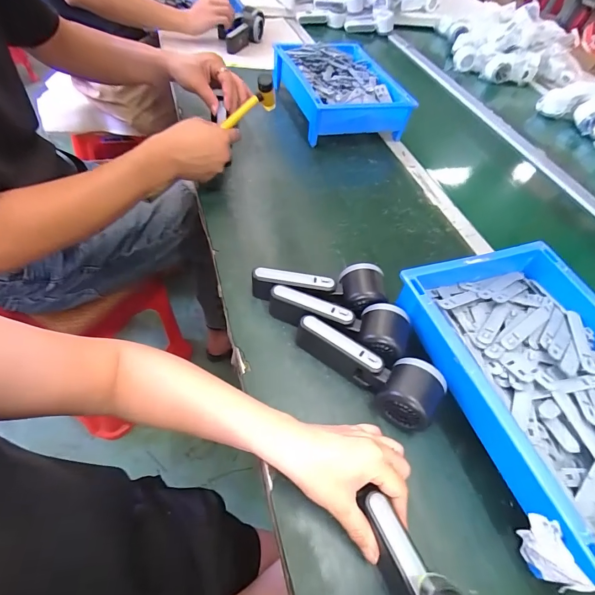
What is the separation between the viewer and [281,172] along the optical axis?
2.088 ft

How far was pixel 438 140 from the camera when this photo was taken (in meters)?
1.74

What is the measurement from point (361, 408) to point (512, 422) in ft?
0.46

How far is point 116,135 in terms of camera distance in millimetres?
1215

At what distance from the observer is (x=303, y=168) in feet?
2.16

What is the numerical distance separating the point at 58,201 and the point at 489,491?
0.56 meters

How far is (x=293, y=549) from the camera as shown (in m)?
0.30

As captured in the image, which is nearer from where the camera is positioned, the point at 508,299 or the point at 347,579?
the point at 347,579

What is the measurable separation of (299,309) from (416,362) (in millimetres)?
139

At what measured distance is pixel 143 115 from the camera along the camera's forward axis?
1129 millimetres

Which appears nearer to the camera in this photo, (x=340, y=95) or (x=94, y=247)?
(x=94, y=247)

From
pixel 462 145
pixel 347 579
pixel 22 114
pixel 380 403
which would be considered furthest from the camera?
pixel 462 145

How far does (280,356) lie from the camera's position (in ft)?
1.36

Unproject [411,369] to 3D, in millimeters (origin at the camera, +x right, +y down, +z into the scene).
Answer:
(118, 74, 367)

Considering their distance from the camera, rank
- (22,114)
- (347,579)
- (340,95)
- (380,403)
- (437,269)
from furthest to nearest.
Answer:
(340,95)
(22,114)
(437,269)
(380,403)
(347,579)

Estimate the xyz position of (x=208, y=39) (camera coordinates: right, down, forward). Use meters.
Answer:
(-0.232, -0.675, 0.926)

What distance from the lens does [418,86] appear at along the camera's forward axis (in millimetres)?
1358

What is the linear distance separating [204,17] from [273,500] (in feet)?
3.46

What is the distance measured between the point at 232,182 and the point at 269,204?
0.262 ft

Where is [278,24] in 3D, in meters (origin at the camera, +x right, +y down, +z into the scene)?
(-0.062, -0.891, 1.156)

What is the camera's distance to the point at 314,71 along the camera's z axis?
758mm

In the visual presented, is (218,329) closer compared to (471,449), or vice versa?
(471,449)

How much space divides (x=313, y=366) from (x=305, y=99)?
1.783 ft
